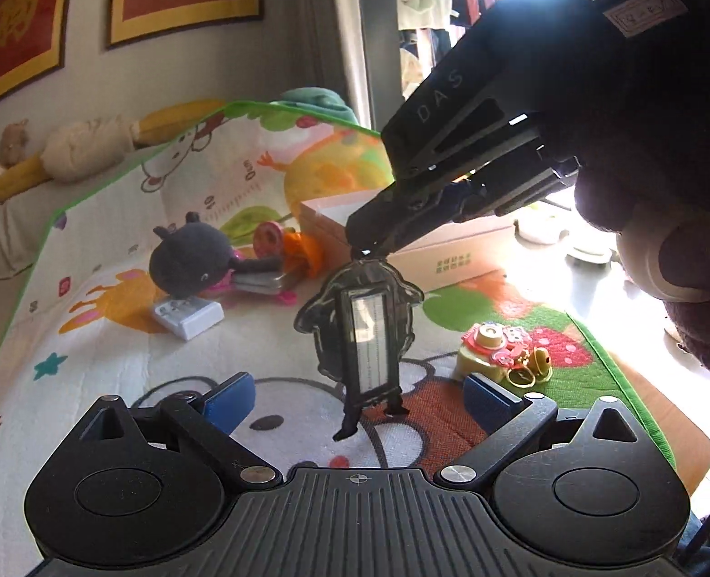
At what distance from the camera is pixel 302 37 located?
970mm

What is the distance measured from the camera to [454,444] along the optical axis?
0.176 metres

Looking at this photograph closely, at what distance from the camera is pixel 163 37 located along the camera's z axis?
37.06 inches

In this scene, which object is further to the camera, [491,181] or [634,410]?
[634,410]

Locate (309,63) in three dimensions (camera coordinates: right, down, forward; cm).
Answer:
(-15.9, -78.9, 99.6)

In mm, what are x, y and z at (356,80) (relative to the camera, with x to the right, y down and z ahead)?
(4, -589, 836)

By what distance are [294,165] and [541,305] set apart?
48.8 cm

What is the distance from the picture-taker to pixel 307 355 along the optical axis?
259 mm

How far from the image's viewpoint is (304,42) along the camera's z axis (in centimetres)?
98.0

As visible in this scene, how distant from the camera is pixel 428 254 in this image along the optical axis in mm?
317

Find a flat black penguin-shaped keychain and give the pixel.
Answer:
[361, 330]

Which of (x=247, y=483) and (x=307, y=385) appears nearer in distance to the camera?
(x=247, y=483)

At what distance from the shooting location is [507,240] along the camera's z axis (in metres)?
0.366

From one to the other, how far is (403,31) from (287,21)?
951 mm

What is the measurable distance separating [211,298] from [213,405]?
278 millimetres

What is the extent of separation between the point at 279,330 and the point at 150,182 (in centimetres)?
63.0

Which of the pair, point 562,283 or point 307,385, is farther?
point 562,283

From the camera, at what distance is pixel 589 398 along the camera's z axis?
189mm
